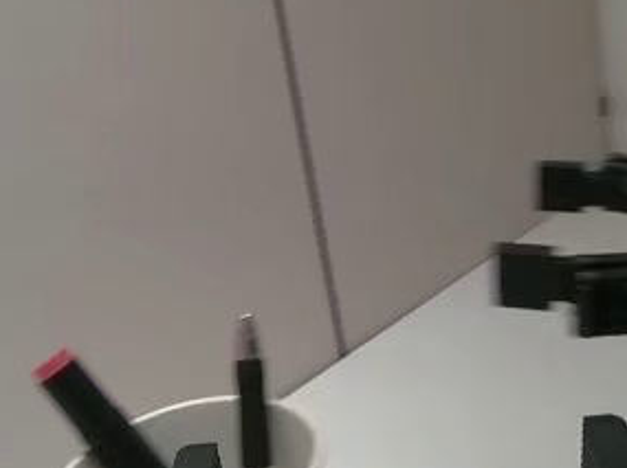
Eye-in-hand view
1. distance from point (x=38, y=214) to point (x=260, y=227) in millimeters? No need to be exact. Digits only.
143
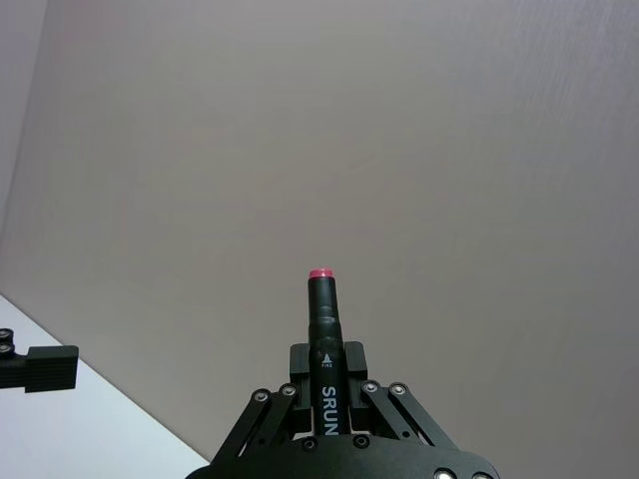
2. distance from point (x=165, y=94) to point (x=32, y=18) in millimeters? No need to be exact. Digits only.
287
